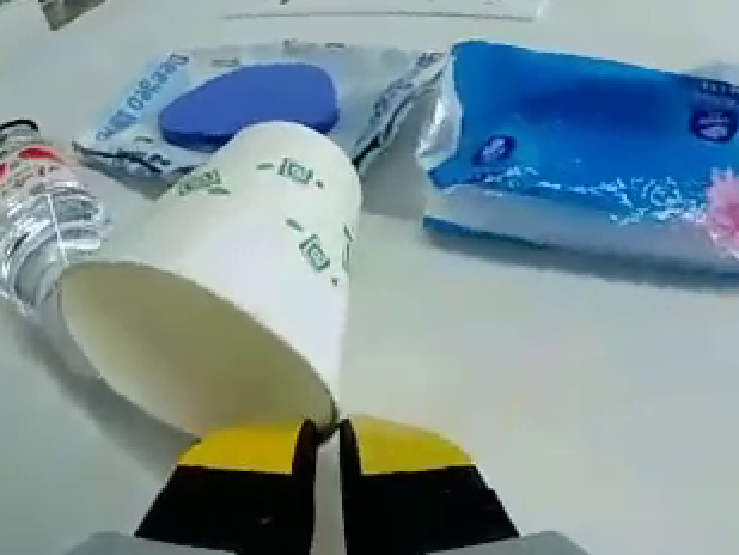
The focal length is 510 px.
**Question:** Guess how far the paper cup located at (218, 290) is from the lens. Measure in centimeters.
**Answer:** ~9.5 centimeters

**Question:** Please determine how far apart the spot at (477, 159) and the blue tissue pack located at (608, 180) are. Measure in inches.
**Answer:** ~1.9 inches

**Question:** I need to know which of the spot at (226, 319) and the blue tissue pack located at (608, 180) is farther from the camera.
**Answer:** The blue tissue pack located at (608, 180)

